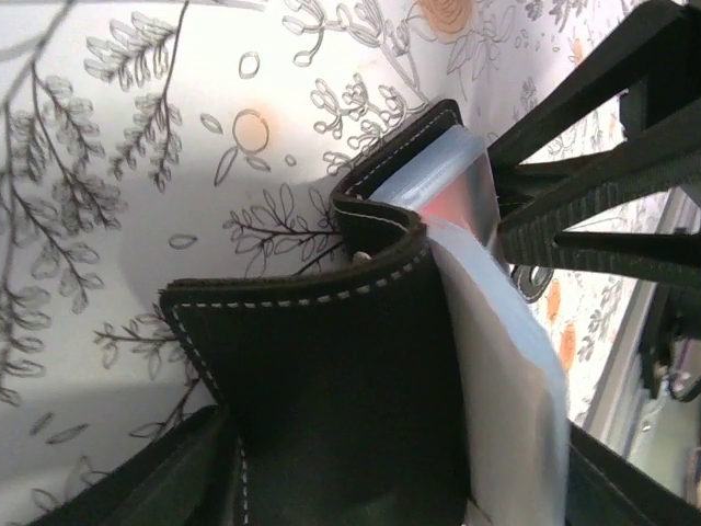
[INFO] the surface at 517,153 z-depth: 16 cm
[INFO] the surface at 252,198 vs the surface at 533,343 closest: The surface at 533,343
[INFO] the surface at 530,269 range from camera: 19 cm
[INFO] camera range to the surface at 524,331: 8 cm
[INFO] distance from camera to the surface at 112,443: 8 cm
